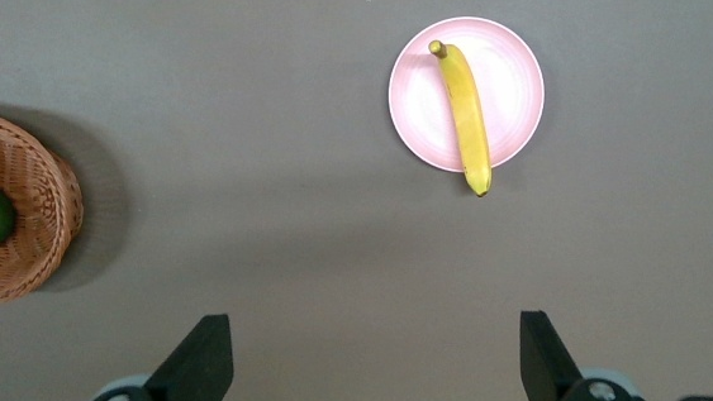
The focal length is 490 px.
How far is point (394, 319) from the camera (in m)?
0.681
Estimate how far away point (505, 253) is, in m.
0.667
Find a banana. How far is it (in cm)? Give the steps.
Pixel: (471, 133)
Endpoints: (446, 45), (487, 189)
Size in the image = sqrt((487 - 446)**2 + (189 - 45)**2) = 150 px
True size ~ 19.1 cm
Distance = focal length * true size / size in the image = 490 * 19.1 / 150 = 62.4 cm
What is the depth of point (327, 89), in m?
0.652
